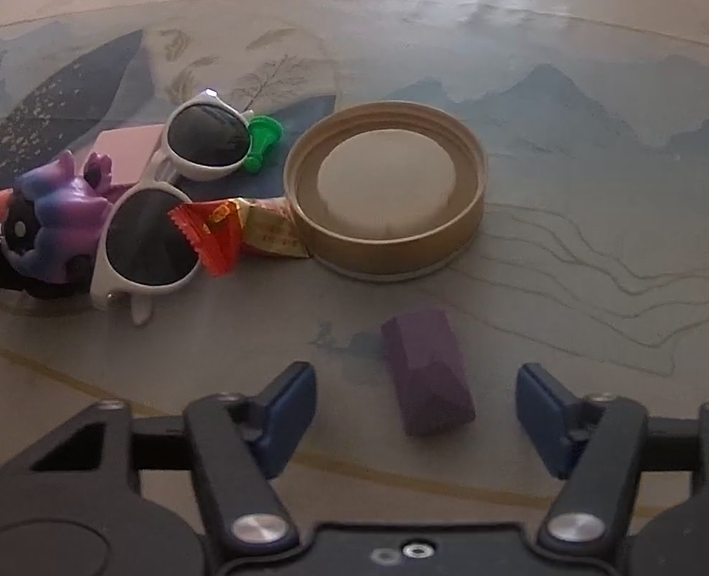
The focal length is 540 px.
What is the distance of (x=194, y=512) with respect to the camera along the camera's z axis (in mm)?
155

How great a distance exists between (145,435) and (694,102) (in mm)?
294

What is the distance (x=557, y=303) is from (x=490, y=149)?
3.31 inches

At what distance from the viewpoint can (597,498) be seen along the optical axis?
6.1 cm

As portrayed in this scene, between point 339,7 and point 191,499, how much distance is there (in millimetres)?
303

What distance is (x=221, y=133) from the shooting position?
0.242 meters

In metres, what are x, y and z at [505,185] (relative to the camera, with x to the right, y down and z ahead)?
(0.063, -0.043, 0.217)

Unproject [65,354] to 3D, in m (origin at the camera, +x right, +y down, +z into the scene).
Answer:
(-0.118, 0.028, 0.196)

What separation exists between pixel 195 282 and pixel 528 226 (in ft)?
0.437

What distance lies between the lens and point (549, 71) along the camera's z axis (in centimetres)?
26.0

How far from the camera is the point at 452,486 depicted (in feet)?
0.502

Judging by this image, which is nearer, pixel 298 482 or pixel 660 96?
pixel 298 482

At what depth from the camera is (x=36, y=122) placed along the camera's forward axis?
0.297 m

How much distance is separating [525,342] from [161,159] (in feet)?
0.541

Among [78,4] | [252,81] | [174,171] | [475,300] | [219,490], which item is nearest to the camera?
[219,490]

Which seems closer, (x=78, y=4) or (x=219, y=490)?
(x=219, y=490)

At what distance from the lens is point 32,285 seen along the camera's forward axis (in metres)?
0.196

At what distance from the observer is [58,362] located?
0.637ft

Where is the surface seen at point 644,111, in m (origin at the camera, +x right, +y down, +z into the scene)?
(0.148, -0.090, 0.237)

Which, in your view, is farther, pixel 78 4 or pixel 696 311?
pixel 78 4

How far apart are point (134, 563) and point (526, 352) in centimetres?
14.8

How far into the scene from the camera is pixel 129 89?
29.8 centimetres

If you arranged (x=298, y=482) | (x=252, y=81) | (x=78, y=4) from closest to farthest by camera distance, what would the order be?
(x=298, y=482)
(x=252, y=81)
(x=78, y=4)
